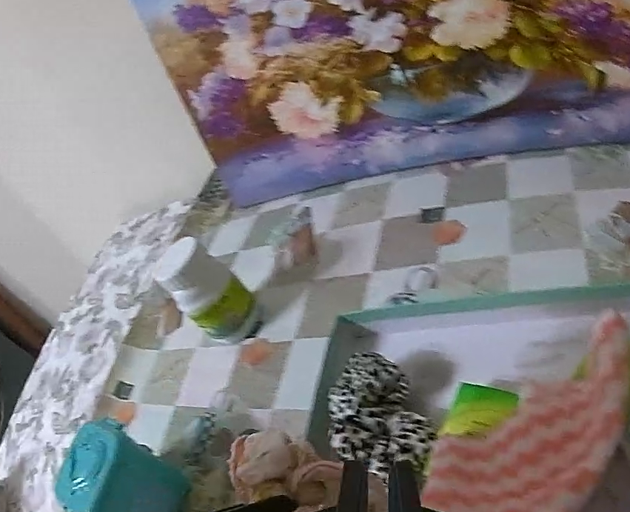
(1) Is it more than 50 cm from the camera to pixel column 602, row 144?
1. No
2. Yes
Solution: 1
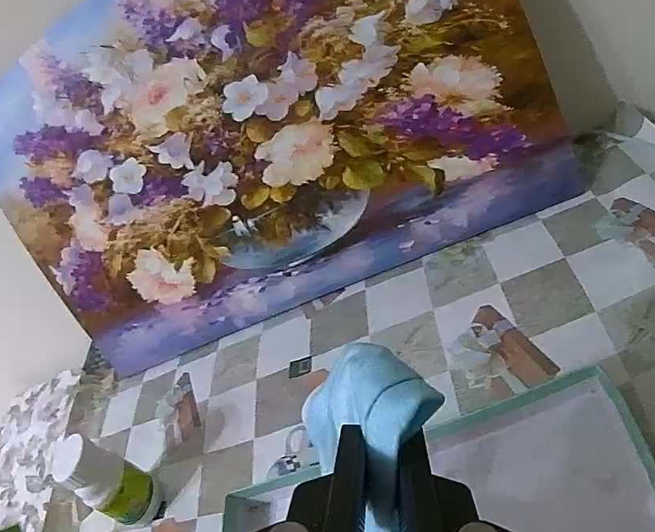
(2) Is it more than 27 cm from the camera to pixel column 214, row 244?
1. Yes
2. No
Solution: 1
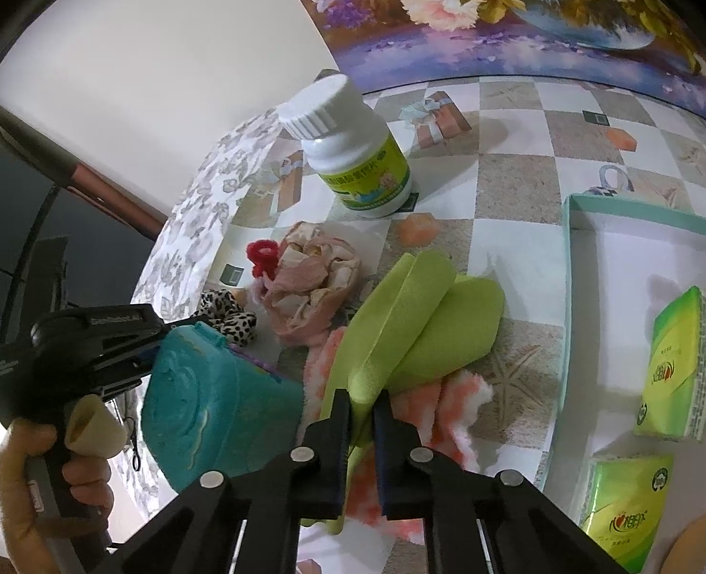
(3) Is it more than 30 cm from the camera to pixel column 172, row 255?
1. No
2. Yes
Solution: 2
